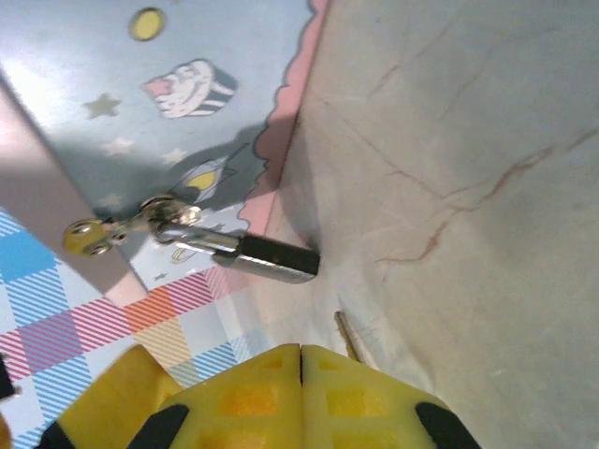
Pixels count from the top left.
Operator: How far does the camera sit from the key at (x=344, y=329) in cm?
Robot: 12.4 cm
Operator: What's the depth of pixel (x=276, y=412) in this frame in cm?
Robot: 6.3 cm
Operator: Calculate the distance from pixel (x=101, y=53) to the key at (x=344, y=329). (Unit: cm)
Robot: 10.2 cm
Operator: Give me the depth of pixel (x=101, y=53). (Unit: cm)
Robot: 6.1 cm
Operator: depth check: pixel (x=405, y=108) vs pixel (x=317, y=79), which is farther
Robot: pixel (x=317, y=79)
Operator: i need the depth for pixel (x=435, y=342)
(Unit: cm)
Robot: 7.9 cm
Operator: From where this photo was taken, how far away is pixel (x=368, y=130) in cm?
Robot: 7.7 cm
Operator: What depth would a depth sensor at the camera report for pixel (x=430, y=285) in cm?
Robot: 7.5 cm
